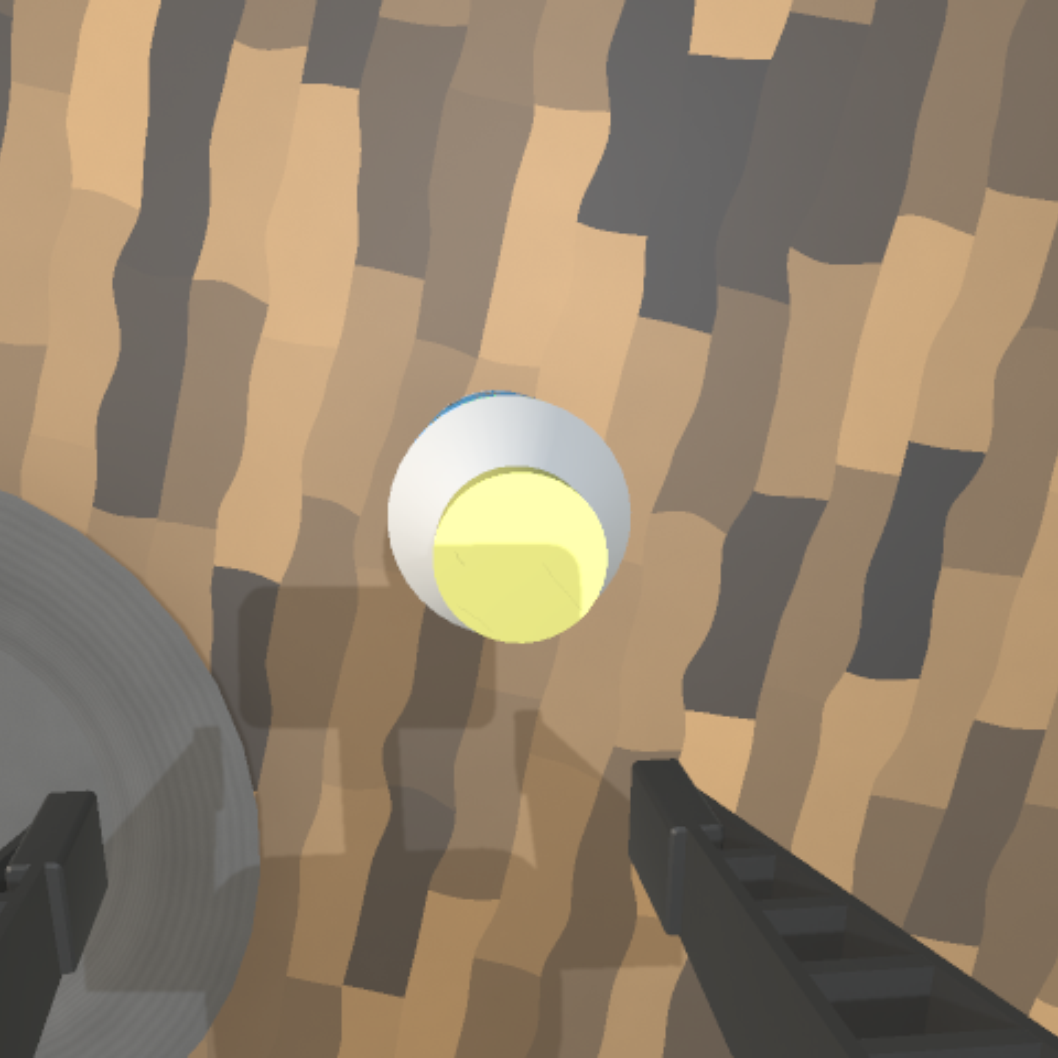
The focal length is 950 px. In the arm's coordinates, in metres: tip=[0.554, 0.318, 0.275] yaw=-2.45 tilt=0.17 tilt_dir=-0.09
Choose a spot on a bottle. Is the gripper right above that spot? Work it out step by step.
Bottle: pixel (510, 523)
Spot straight below the gripper: (422, 585)
Gap right in the image ≈ 0.025 m
Gap up in the image ≈ 0.044 m
Image right, in the arm's axes = (cos(yaw), sin(yaw)) = (cos(-2.45), sin(-2.45)) = (-0.770, -0.638)
Image up, in the arm's axes = (-sin(yaw), cos(yaw)) = (0.638, -0.770)
Move = gap right × image right + gap up × image up = 0.025 × (-0.770, -0.638) + 0.044 × (0.638, -0.770) = (0.009, -0.050) m
Goal = tip + move = (0.554, 0.318) + (0.009, -0.050) = (0.563, 0.268) m
Length of the move = √(0.009² + (-0.050)²) = 0.051 m
Lined up (within 0.02 m)? 0.051 ≥ 0.02, so no
